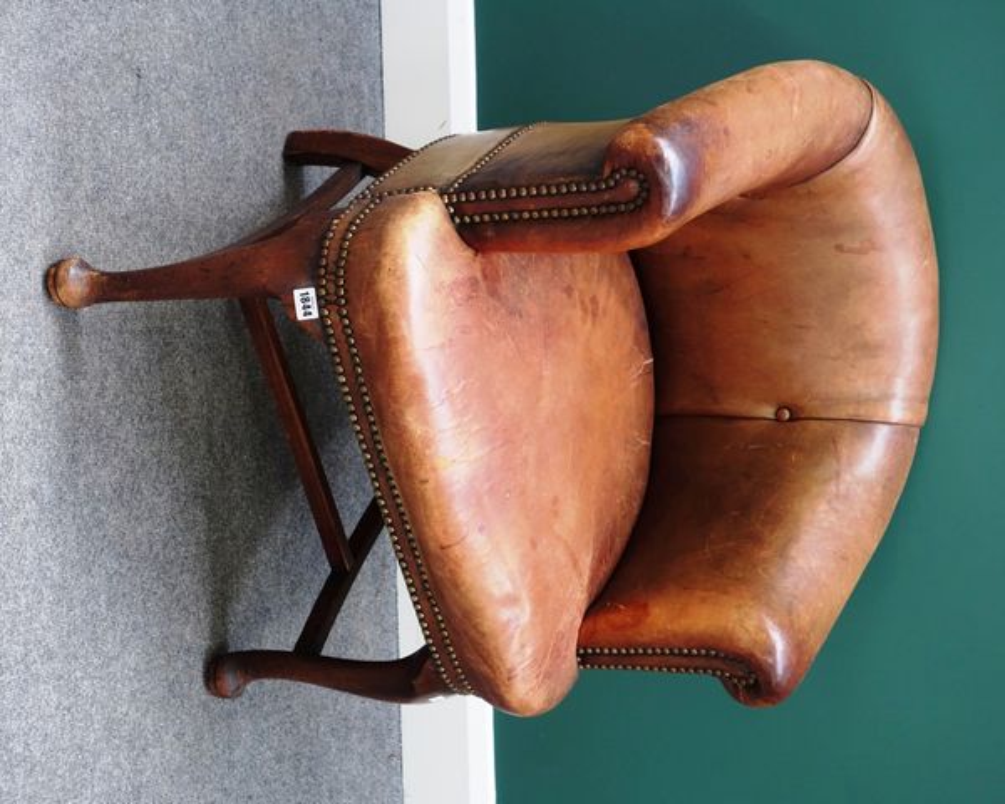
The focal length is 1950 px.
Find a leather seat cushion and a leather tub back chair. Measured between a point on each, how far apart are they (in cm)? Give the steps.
Leather seat cushion: at (505, 432), depth ~ 199.7 cm
Leather tub back chair: at (605, 384), depth ~ 221.7 cm
Gap across the image ~ 12.6 cm
Depth gap = 221.7 - 199.7 = 22.0 cm
Straight-line distance = sqrt(gap across the image**2 + depth gap**2) = sqrt(12.6**2 + 22.0**2) = 25.4 cm
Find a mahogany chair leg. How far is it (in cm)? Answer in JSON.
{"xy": [216, 268], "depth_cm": 208.2}
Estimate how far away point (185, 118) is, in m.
2.39
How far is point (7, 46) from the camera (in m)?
2.12
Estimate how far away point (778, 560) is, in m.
2.15
